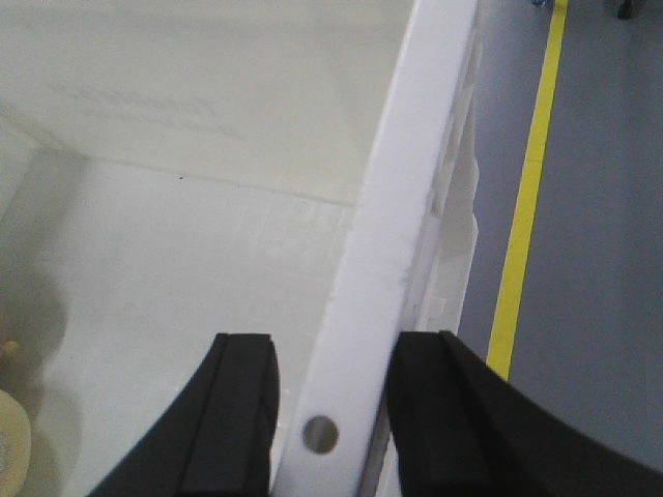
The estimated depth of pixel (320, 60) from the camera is 9.3 inches.
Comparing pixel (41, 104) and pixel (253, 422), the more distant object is pixel (41, 104).
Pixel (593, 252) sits 51.1 inches from the camera.
